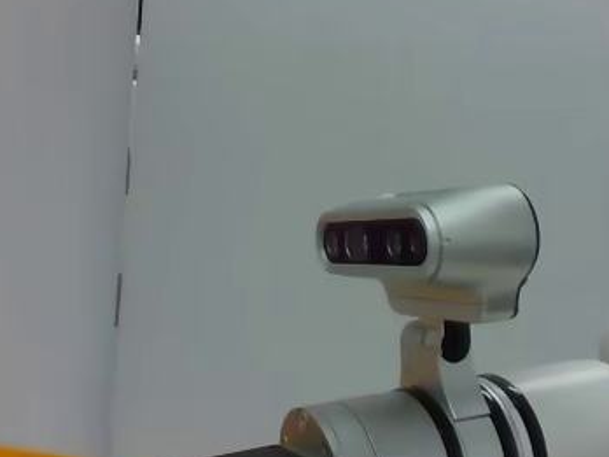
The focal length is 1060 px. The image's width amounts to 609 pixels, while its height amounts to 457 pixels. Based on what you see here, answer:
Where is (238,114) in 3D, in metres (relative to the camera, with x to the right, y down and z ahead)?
(-0.052, -0.091, 0.849)

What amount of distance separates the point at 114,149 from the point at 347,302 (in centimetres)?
22.1

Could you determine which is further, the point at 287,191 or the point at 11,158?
the point at 287,191

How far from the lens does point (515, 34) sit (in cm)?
80.8

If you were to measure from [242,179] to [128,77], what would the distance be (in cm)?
12.4

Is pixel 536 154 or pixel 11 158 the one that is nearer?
pixel 11 158

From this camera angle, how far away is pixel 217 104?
2.796 feet

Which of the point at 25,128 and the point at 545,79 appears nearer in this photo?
the point at 25,128

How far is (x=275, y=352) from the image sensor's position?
2.773 feet

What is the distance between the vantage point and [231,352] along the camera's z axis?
85.2 centimetres

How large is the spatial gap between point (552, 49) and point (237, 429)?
38.1 centimetres

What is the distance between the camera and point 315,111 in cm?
83.7

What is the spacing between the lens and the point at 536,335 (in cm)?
80.8

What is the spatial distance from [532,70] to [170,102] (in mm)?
283

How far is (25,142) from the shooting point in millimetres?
705

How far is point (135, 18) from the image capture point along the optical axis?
86.1 cm

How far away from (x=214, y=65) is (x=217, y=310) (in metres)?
0.197

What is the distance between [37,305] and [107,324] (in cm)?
12.6

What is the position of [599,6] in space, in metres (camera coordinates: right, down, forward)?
(0.215, -0.163, 0.798)

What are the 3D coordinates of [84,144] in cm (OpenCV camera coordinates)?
(-16.5, -6.3, 79.3)

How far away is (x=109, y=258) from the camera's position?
85.5 cm
